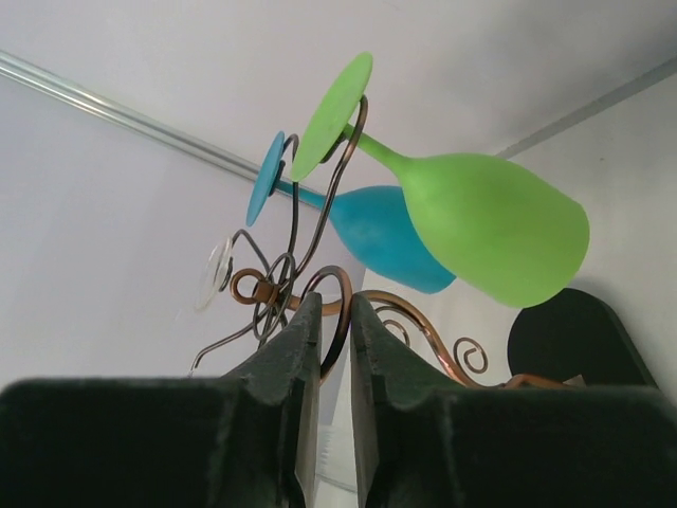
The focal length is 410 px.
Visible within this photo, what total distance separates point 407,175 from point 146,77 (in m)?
0.60

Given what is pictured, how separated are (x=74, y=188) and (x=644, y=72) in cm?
87.2

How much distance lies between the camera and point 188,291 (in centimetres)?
78.9

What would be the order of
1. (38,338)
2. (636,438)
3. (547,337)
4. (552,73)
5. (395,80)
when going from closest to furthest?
(636,438) → (547,337) → (552,73) → (395,80) → (38,338)

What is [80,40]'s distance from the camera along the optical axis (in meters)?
0.62

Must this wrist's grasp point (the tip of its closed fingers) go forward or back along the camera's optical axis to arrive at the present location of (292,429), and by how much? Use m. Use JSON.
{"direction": "back", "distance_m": 0.101}

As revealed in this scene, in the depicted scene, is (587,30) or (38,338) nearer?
(587,30)

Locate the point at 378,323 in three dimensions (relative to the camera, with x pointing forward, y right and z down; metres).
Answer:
(0.112, 0.010, 0.019)

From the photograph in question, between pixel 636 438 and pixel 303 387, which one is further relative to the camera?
pixel 303 387

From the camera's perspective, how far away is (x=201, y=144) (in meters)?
0.82

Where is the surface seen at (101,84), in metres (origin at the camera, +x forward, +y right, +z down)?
(0.713, -0.420, -0.296)

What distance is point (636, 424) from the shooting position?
3.2 cm

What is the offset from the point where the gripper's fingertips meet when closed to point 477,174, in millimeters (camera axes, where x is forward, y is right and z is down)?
(99, 84, -65)

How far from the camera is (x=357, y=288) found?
95.0cm

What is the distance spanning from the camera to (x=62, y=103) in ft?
2.48

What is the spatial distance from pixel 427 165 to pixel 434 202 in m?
0.03

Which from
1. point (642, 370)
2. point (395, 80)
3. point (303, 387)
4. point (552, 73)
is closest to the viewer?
point (303, 387)

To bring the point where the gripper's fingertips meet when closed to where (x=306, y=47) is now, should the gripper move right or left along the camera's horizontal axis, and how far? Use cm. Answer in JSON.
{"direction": "left", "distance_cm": 4.5}

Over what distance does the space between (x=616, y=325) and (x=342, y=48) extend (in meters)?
0.44

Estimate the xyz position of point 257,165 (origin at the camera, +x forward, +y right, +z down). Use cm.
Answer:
(86.7, -17.7, -18.5)

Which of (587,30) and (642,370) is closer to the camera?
(642,370)

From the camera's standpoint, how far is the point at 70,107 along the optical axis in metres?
0.76

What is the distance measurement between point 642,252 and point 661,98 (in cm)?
17.2

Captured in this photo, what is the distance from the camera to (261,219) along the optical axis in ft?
2.90

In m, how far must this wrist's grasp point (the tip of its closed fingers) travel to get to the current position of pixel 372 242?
0.20

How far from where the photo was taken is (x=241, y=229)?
0.86 metres

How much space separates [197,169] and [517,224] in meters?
0.74
